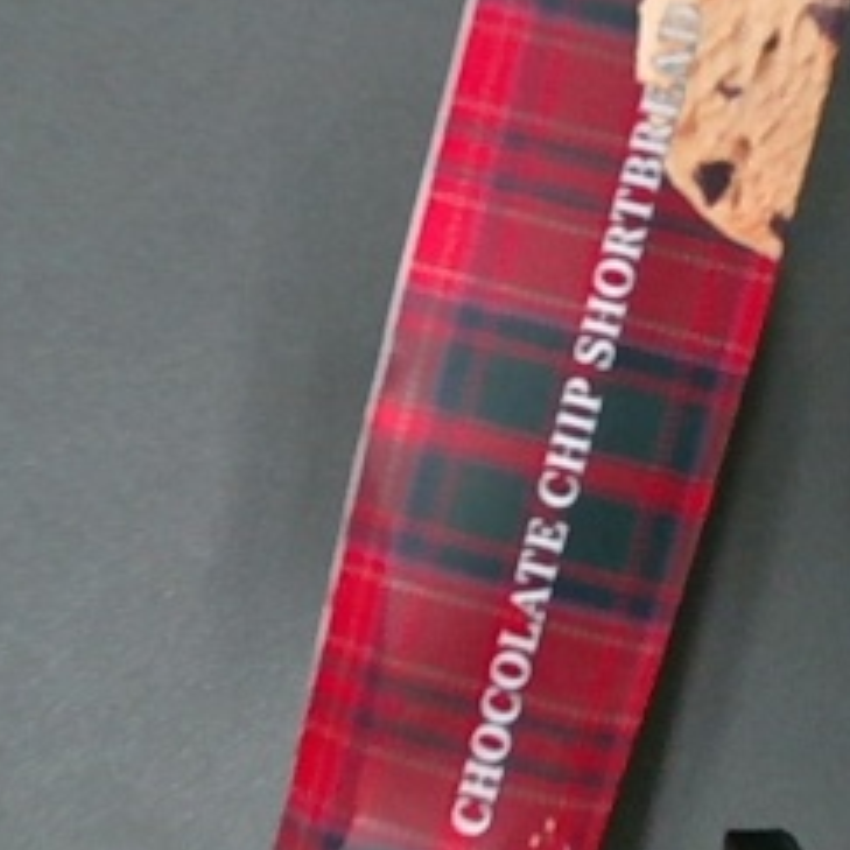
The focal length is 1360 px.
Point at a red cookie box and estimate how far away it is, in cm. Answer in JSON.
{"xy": [557, 596], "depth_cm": 14.9}
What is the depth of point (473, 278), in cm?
15.0
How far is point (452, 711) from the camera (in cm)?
15.1
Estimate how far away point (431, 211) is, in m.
0.153
